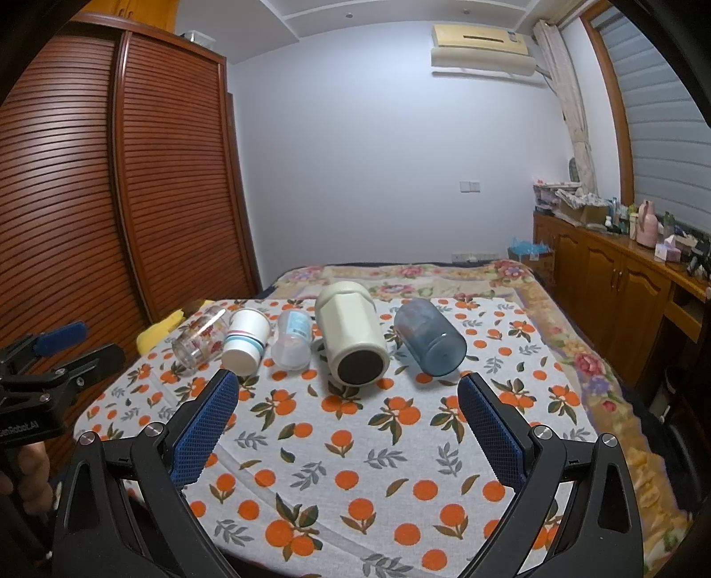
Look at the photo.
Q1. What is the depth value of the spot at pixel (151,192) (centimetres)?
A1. 77.0 centimetres.

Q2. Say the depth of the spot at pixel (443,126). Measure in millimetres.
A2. 1782 millimetres.

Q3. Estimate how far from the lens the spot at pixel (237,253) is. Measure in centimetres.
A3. 136.4 centimetres.

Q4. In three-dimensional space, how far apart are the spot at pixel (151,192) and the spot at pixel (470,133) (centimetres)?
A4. 217.5 centimetres.

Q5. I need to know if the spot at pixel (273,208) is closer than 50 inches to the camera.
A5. Nope.

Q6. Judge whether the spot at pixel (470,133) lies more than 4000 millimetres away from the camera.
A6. Nope.

